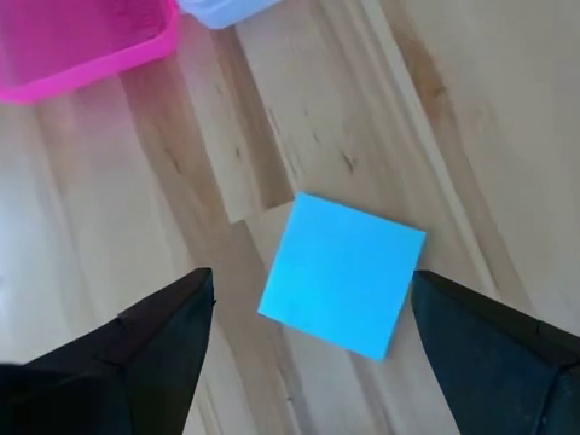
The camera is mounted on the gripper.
1. Please verify whether the lens is less than 20 cm from point (52, 184).
No
2. Camera distance of point (312, 58)? A rough figure will do. Tell me briefly.
The camera is 25 cm from point (312, 58).
3. Find the depth of point (302, 62). A rough figure will do. Tell me briefly.
I'd say 25 cm.
4. Measure how far point (52, 184) and point (50, 335) are from each other. A rough figure will do. Tell me briefly.
Roughly 11 cm.
5. how far is point (207, 413) from point (302, 62) in real life
A rough figure will do. Tell me briefly.
Roughly 23 cm.
6. If you measured from the camera, would point (50, 335) or point (326, 375) be closer? Tell me briefly.
Pretty sure it's point (326, 375).
7. Distance between point (326, 375) and point (312, 58) please
A rough figure will do. Tell me briefly.
About 19 cm, straight-line.
